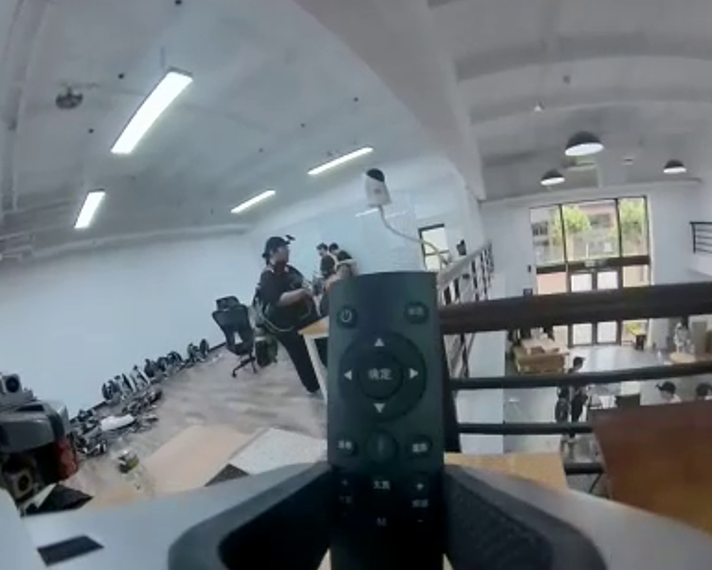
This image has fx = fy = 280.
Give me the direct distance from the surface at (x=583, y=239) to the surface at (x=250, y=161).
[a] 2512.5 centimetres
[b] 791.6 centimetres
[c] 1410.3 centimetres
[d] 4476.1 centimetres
b

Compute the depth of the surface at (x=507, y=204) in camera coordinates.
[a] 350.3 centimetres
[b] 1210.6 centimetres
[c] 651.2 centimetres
c

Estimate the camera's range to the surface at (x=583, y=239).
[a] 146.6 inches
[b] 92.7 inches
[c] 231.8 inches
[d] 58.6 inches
c

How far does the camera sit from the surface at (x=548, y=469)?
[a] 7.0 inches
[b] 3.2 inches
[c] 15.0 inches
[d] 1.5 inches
c

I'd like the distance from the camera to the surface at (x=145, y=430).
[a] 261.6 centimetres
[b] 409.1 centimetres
a

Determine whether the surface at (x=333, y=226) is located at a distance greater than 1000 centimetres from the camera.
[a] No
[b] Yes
a

